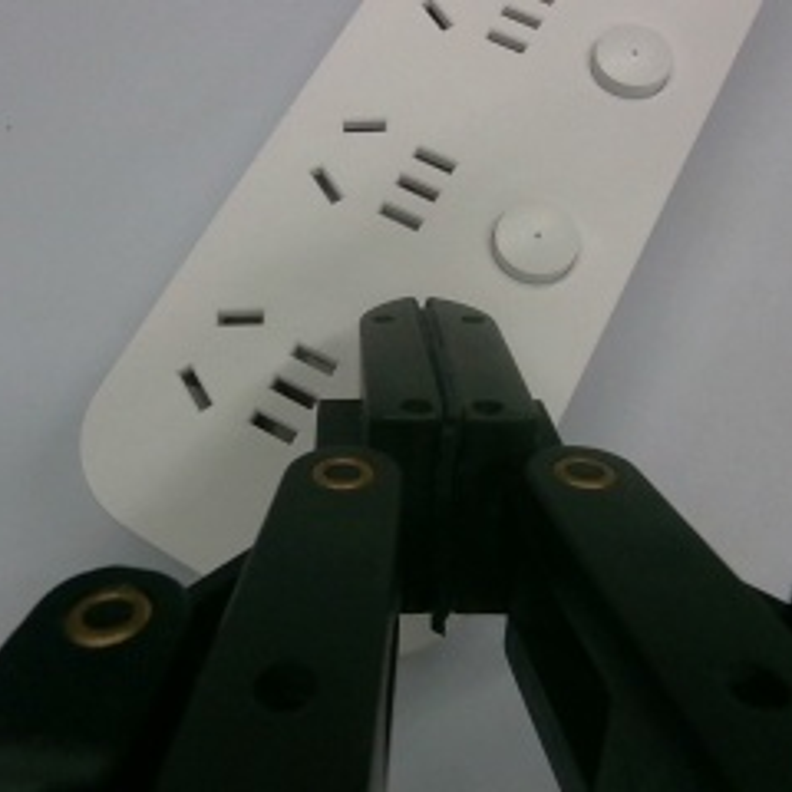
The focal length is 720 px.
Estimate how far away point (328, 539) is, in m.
0.07
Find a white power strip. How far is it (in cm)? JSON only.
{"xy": [466, 166], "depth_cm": 12.5}
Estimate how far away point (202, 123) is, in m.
0.17
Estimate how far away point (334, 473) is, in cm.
7.9
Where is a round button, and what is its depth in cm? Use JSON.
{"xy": [631, 57], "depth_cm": 12.9}
